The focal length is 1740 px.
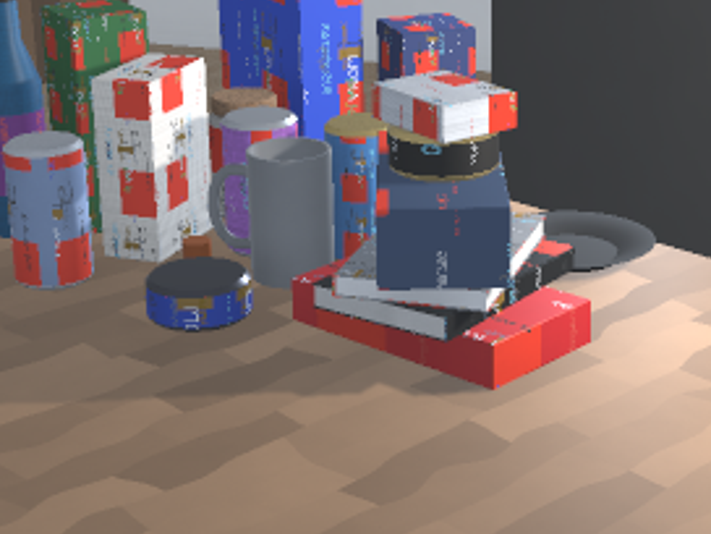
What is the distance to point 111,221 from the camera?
1.539 m

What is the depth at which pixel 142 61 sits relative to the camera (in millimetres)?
1553

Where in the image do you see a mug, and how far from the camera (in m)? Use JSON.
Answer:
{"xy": [283, 208], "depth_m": 1.442}

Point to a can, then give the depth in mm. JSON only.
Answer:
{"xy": [197, 294], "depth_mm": 1370}

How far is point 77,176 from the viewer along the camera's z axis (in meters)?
1.457

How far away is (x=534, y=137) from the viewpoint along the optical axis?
6.816 feet

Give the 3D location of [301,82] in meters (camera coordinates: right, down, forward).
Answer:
(-0.049, -0.169, 1.594)

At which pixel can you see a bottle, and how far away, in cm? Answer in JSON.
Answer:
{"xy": [3, 95], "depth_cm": 155.9}

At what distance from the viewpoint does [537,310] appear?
4.297 ft

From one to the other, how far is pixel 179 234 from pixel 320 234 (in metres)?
0.161

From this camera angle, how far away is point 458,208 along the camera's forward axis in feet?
4.043

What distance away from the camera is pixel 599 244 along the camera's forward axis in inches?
60.54

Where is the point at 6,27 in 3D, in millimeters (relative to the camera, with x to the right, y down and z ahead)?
(-308, -212, 1554)

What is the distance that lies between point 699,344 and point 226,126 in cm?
45.3

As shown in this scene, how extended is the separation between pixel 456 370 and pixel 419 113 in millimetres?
190

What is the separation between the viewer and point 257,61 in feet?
5.502
